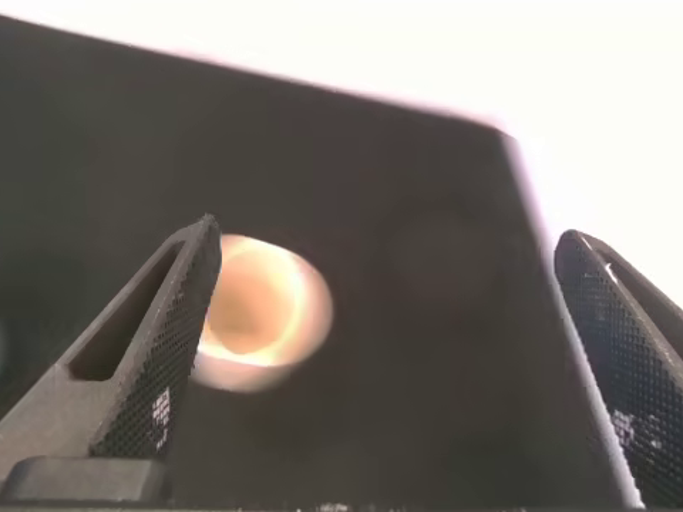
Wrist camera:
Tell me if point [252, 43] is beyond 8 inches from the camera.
yes
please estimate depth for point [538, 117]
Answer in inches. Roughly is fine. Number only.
24
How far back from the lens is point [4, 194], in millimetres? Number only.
359
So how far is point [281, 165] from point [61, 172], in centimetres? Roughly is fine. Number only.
19
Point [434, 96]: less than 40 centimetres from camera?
no
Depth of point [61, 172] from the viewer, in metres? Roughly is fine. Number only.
0.38
